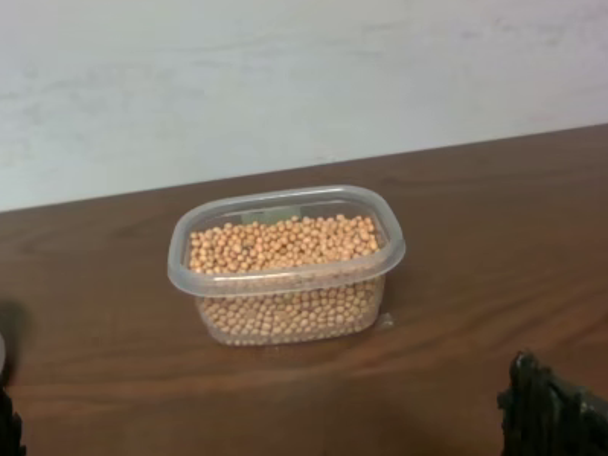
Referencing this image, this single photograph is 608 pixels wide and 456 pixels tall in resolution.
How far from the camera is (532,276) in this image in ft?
1.318

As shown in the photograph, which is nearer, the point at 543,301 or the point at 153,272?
the point at 543,301

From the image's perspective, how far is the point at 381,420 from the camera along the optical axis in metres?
0.293

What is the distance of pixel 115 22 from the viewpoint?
51.3cm

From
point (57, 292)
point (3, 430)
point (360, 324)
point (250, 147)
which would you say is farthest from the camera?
point (250, 147)

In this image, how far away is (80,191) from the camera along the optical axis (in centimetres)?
59.4

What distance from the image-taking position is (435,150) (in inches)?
25.20

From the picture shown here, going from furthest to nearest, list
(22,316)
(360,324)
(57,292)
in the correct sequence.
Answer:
(57,292)
(22,316)
(360,324)

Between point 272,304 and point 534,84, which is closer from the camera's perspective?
point 272,304

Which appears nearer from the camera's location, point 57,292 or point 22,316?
point 22,316

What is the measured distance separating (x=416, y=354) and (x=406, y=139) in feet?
1.186

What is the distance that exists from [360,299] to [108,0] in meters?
0.411

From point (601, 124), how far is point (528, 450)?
0.682 m

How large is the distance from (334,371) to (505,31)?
46.4 centimetres

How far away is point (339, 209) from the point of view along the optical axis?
398 millimetres

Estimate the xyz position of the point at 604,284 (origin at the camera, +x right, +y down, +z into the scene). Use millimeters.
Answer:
(220, 42, 388)

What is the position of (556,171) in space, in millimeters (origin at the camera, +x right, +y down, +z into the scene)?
(266, -60, 559)

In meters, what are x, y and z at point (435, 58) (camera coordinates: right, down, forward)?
(0.149, -0.195, 0.596)

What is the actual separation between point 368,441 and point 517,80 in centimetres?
50.5

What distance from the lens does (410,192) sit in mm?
545

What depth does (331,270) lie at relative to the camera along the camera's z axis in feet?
1.002

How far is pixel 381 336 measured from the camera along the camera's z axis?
35.5 centimetres

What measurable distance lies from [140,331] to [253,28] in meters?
0.351
